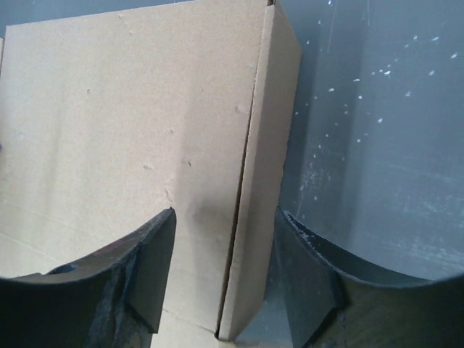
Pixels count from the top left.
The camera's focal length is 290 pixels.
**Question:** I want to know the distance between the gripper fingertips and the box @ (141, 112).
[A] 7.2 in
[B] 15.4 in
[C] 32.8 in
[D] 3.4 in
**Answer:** D

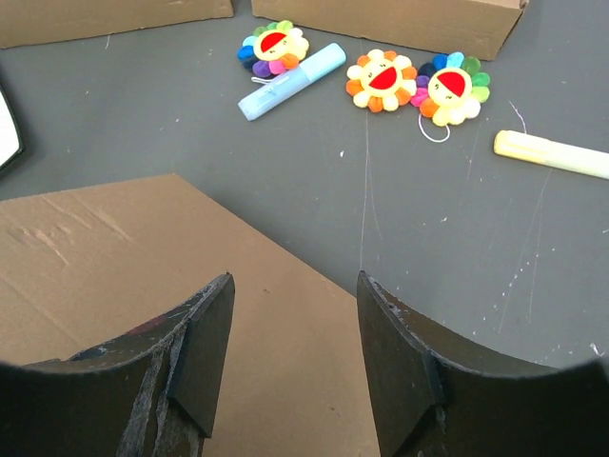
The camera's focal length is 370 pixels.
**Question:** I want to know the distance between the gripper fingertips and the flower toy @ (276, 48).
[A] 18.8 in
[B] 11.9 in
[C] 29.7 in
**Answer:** B

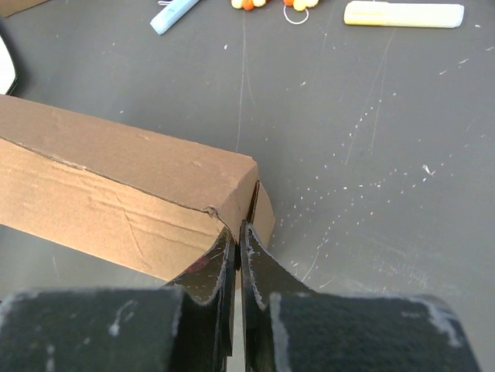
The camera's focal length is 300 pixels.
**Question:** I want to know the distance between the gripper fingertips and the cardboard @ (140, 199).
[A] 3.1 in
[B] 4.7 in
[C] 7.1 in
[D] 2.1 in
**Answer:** D

